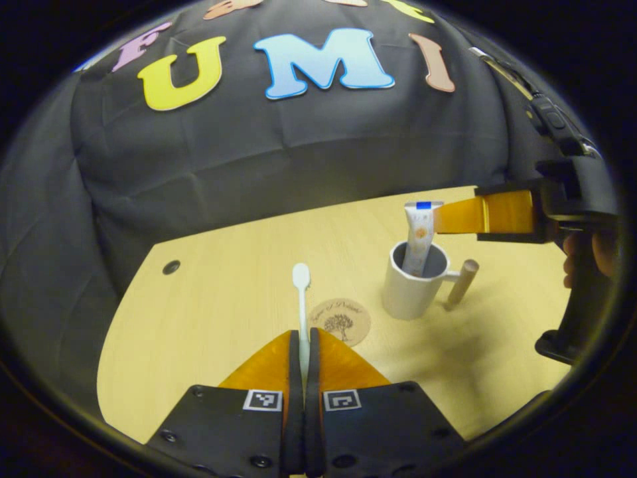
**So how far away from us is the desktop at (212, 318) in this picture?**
Approx. 30.5 centimeters.

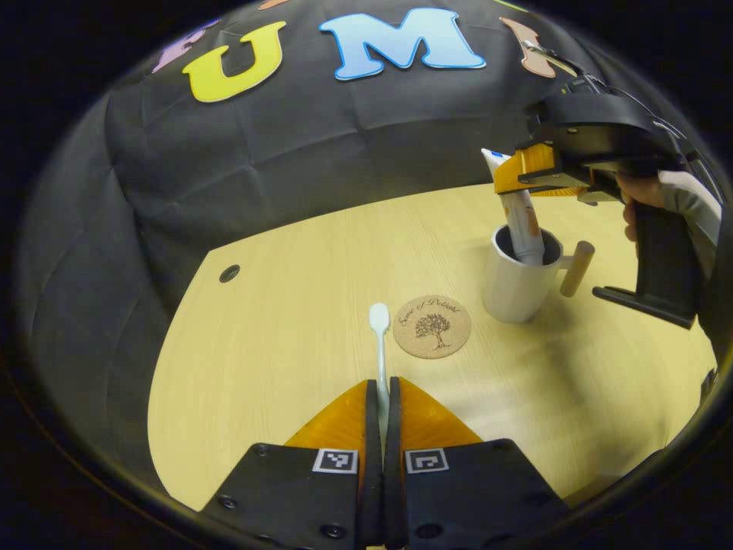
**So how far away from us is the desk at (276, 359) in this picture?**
Approx. 29.0 centimeters.

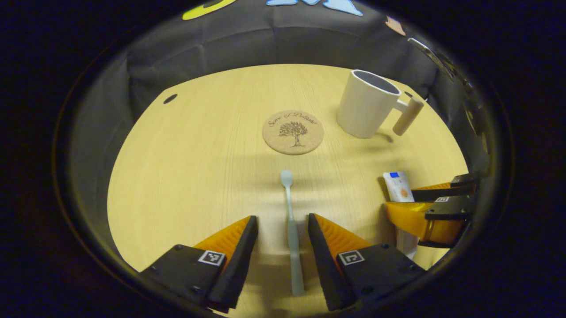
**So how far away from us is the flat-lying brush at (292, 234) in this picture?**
Approx. 13.5 centimeters.

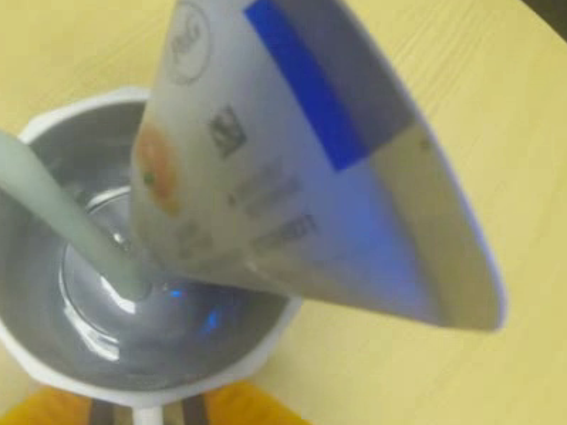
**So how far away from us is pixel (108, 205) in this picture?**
Approx. 13.8 centimeters.

